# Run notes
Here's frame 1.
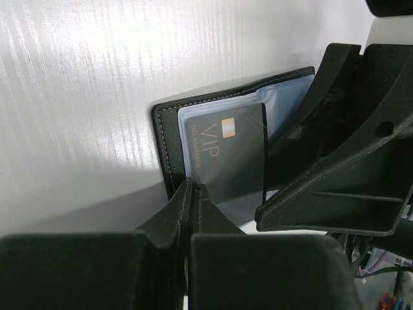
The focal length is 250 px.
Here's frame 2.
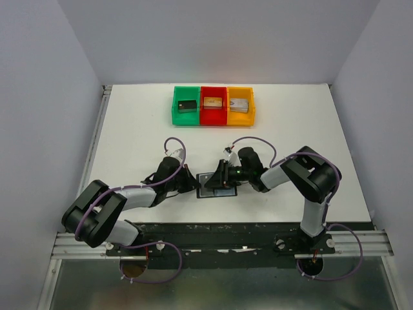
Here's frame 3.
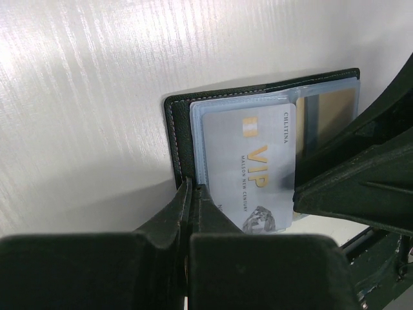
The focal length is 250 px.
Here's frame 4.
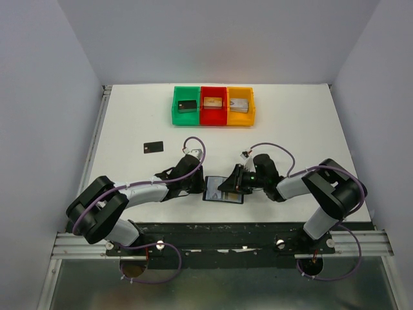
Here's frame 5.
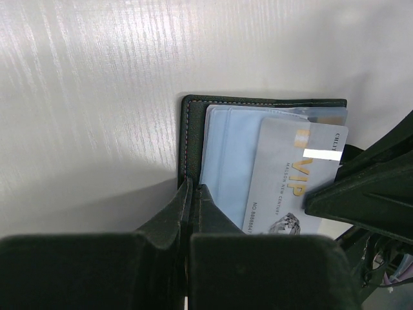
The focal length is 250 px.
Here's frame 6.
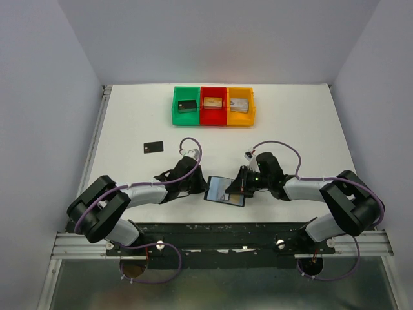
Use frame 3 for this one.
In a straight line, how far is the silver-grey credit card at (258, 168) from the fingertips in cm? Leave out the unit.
4
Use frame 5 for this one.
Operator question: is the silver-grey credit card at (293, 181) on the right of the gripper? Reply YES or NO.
YES
